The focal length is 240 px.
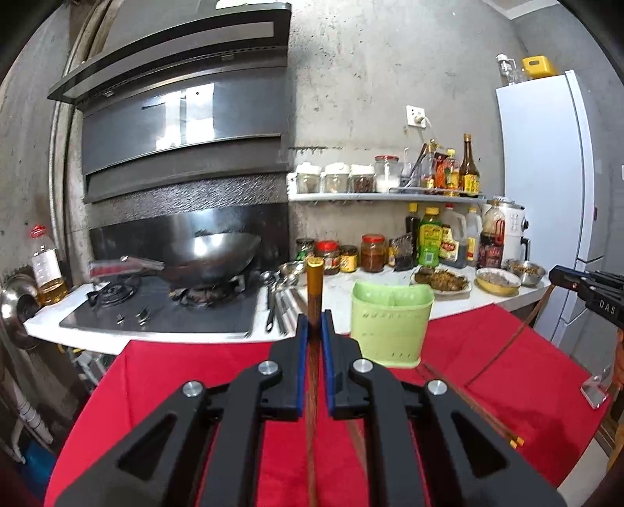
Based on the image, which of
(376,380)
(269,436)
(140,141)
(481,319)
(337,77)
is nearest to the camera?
(376,380)

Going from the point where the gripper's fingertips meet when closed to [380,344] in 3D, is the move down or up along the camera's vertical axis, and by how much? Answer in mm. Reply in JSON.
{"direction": "down", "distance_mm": 107}

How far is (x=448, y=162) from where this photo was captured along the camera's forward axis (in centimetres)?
77.7

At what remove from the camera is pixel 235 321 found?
55.0 centimetres

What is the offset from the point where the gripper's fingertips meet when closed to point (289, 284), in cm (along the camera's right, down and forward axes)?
(-6.9, 3.5, 62.6)

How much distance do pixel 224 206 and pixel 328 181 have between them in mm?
377

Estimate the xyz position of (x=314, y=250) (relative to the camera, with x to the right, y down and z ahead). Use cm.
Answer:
(0.9, -4.5, 85.2)

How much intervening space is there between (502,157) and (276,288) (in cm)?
127.4

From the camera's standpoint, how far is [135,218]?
0.767 metres

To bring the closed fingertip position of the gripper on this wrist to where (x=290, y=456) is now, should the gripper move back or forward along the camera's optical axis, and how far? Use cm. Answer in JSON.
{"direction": "forward", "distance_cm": 10.4}

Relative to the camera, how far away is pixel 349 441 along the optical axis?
0.256 m

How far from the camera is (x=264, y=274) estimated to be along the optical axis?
0.807 m

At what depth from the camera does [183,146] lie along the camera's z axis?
67.3 centimetres

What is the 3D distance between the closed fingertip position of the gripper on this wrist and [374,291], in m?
0.339

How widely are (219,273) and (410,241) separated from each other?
2.275 feet

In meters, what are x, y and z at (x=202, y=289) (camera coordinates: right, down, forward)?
(-0.303, 0.074, 0.622)

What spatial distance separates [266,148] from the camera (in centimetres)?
74.0

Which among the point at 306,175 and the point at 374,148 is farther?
the point at 374,148

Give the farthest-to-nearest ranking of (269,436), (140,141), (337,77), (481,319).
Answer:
(337,77)
(140,141)
(481,319)
(269,436)

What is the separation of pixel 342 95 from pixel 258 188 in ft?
1.555

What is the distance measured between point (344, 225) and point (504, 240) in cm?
67.3

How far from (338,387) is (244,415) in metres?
0.032

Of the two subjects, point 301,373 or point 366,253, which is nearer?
point 301,373

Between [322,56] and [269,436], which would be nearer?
[269,436]

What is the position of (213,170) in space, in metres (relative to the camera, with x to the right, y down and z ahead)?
(-0.337, -0.317, 0.732)

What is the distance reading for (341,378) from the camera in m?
0.075

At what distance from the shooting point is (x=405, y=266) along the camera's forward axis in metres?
0.875
